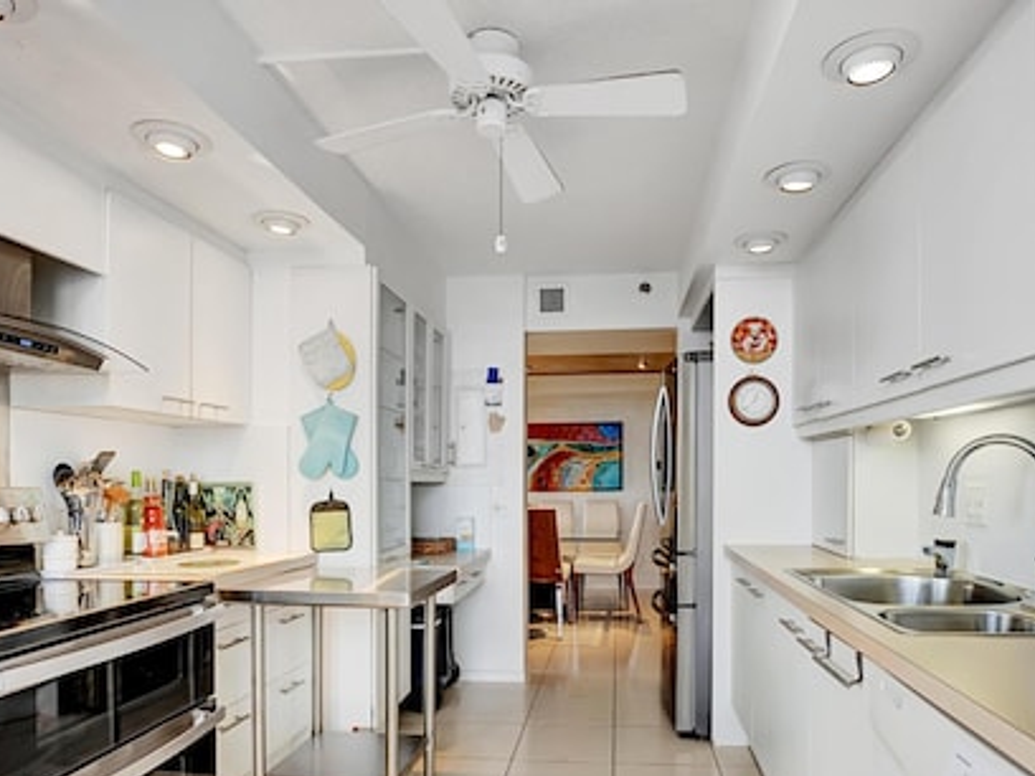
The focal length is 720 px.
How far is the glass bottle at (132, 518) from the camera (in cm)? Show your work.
Edge pixels: (133, 470), (133, 555)
Actual size: about 32.4 cm
Apparent size = 555 - 470 = 85 px
Depth = focal length * actual size / apparent size = 720 * 32.4 / 85 = 274.4 cm
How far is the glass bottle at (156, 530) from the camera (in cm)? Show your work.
Edge pixels: (152, 495), (155, 557)
Actual size: about 23.5 cm
Apparent size = sqrt((155 - 152)^2 + (557 - 495)^2) = 62 px
Depth = focal length * actual size / apparent size = 720 * 23.5 / 62 = 272.9 cm
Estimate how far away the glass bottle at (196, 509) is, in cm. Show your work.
Edge pixels: (194, 478), (197, 550)
Actual size: about 30.6 cm
Apparent size = sqrt((197 - 194)^2 + (550 - 478)^2) = 72 px
Depth = focal length * actual size / apparent size = 720 * 30.6 / 72 = 306.0 cm
